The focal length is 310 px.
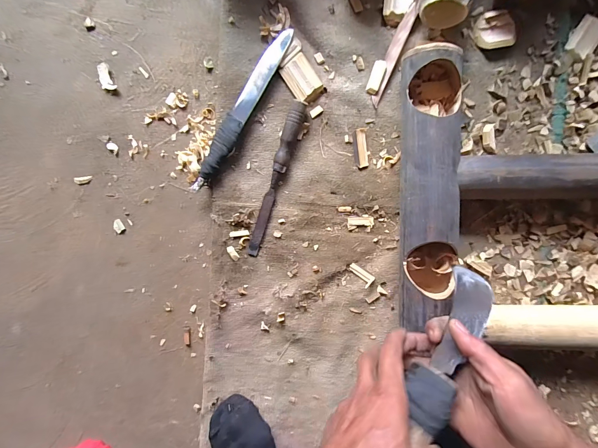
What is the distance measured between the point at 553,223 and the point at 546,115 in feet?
0.530

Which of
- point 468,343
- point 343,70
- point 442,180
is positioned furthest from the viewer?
point 343,70

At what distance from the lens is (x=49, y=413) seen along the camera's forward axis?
1.734 feet

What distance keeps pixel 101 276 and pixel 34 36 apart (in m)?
0.398

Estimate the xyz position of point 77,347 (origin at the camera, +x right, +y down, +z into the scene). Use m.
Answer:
(-0.362, 0.201, 0.515)

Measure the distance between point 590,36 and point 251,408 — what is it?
2.455 feet

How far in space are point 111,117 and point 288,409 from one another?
548 mm

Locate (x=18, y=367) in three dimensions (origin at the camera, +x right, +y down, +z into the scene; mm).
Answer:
(-460, 234, 520)

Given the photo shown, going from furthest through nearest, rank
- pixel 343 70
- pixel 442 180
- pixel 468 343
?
pixel 343 70
pixel 442 180
pixel 468 343

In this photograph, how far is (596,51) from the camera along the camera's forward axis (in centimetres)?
43.7

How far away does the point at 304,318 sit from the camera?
49.2 cm

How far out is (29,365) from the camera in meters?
0.518

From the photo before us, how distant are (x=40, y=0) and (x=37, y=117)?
0.183 m

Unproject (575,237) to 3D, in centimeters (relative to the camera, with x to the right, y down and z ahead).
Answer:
(41.2, 1.9, 45.8)

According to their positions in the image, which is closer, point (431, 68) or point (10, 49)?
point (431, 68)

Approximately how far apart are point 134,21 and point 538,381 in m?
0.851

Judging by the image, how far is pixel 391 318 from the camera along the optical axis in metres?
0.487

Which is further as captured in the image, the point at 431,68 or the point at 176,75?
the point at 176,75

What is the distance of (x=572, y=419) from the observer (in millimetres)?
489

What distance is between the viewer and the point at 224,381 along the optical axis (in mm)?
510

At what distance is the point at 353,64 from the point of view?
1.492 feet

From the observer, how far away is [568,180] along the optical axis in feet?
1.297

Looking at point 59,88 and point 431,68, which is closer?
point 431,68
